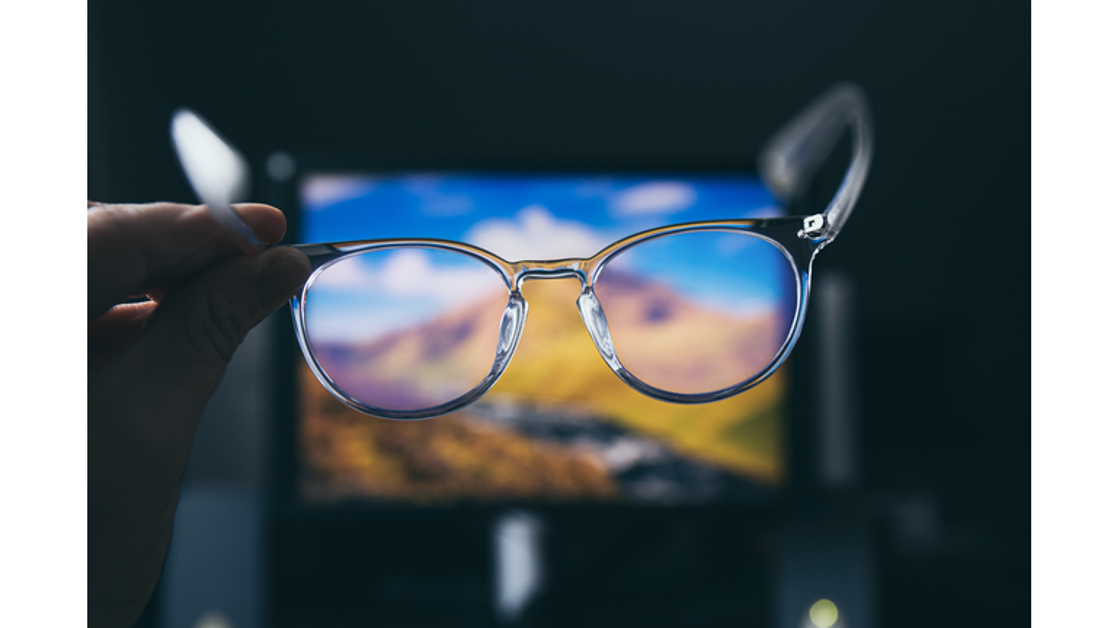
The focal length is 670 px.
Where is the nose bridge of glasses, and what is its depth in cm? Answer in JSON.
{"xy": [551, 271], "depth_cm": 17.3}
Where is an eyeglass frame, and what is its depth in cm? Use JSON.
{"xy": [780, 233], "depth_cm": 16.3}
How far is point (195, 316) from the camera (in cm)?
14.3
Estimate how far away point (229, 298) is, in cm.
14.2
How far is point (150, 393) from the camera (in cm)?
14.6
